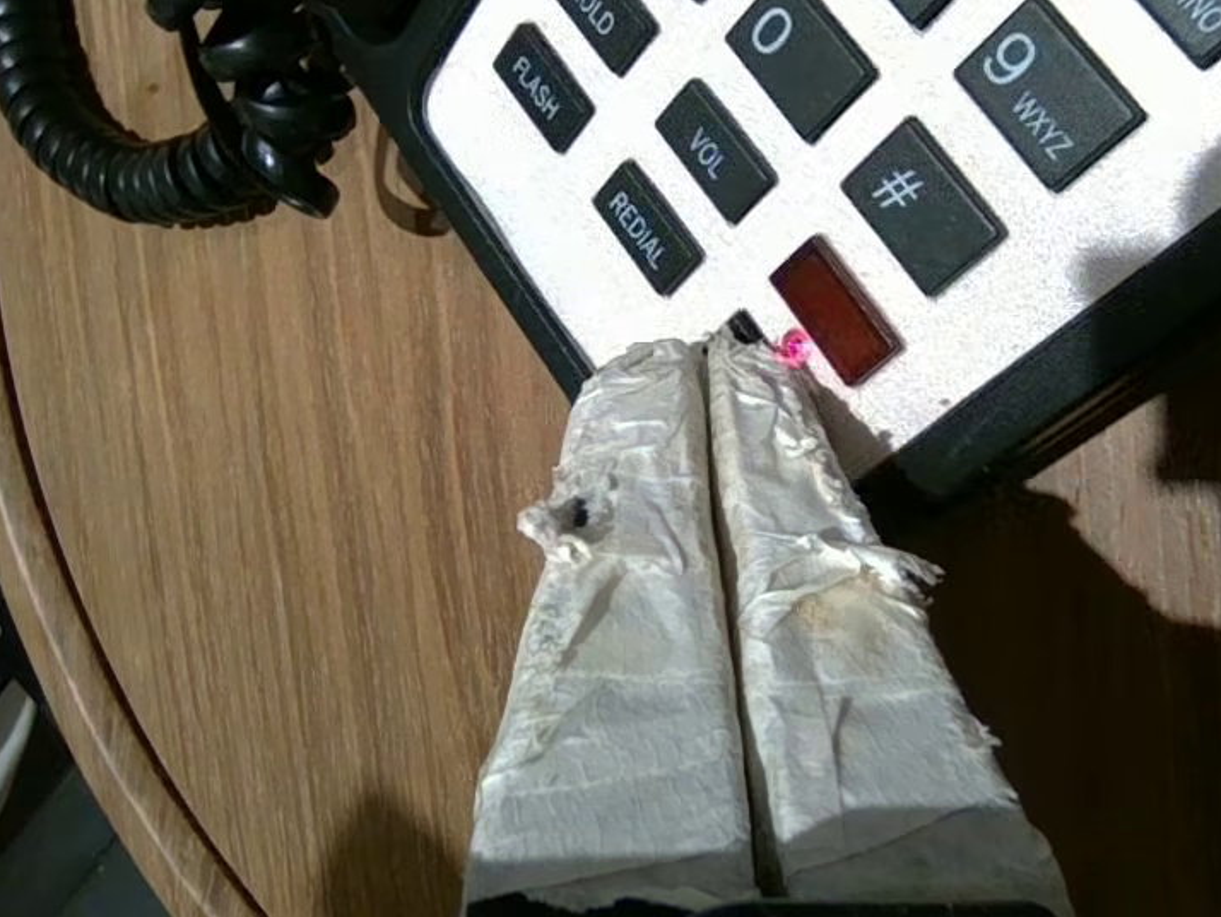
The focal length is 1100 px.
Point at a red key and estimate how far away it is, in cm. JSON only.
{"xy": [837, 308], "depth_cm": 12.3}
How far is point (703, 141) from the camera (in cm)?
12.9
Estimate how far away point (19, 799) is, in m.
0.452
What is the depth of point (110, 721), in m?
0.252
